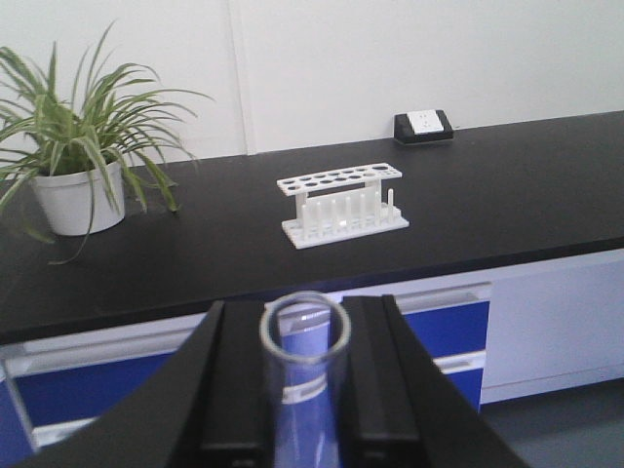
So how far away from us is the spot at (x=351, y=439) in this picture? Report lengths in mm. A rough figure will do. Don't use digits.
Seventy-eight millimetres
Estimate the camera's range to the spot at (x=206, y=109). Report lengths in mm. A rough figure will do. Don't use digits.
One thousand three hundred nineteen millimetres
Looking at this photo, what's the depth of the spot at (x=290, y=175)? Report lengths in mm. A rough figure will do. Don't use digits.
One thousand one hundred eighty-two millimetres
how far away is the spot at (x=487, y=310) from the camera in this shot
Report lengths in mm. A rough figure will do. Don't use digits.
Eight hundred forty-seven millimetres
The spot at (x=77, y=368) is how far from the camera? Report lengths in mm. A rough figure will do. Don't use digits.
Seven hundred fifty millimetres
